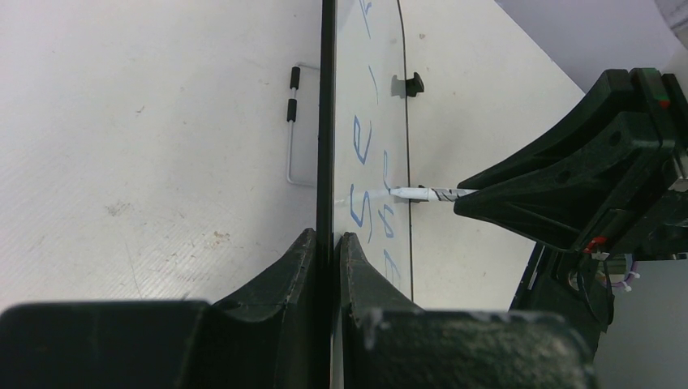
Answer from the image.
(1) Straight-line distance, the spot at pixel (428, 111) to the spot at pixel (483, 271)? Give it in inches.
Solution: Around 9.0 in, point to point.
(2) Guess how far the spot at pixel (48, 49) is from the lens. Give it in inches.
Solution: It's about 13.3 in away.
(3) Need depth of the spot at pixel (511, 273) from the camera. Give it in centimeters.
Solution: The camera is 48.2 cm from the spot at pixel (511, 273).
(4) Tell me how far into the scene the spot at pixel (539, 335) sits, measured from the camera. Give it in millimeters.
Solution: 32 mm.
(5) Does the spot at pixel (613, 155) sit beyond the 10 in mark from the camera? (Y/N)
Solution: N
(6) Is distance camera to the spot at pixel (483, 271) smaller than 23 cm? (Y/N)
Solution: N
